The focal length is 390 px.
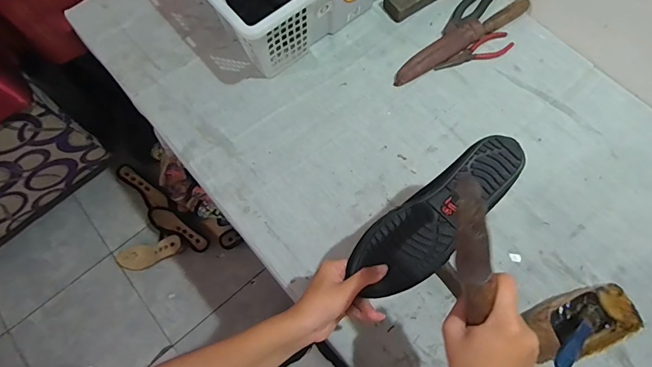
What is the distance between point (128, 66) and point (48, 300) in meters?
1.006

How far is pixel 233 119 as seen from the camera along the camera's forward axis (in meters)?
0.691

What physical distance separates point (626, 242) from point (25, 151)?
134.9 centimetres

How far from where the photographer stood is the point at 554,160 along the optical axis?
2.151 feet

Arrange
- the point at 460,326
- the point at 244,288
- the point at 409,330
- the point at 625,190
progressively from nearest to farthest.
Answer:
the point at 460,326 < the point at 409,330 < the point at 625,190 < the point at 244,288

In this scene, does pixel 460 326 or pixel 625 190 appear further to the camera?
pixel 625 190

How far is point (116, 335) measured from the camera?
51.37 inches

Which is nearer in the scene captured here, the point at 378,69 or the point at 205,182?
the point at 205,182

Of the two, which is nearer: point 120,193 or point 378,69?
point 378,69

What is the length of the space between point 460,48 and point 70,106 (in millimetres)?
1120

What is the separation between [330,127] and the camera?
68.3cm

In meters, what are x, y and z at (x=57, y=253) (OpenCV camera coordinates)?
(-0.927, 0.241, 1.331)

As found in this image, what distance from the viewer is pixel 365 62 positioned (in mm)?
735

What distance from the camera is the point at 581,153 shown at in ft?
2.158

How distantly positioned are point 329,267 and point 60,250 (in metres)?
1.281

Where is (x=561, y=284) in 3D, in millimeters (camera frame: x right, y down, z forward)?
(361, 155, 590)

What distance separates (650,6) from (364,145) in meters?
0.476

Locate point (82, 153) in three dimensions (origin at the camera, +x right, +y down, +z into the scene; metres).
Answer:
(-0.755, -0.094, 1.195)

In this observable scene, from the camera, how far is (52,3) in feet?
2.638

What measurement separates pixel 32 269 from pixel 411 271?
4.597ft

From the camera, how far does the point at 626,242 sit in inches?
23.94

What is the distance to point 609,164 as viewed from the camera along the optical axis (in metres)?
0.648

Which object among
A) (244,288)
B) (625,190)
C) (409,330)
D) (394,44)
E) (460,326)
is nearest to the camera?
(460,326)
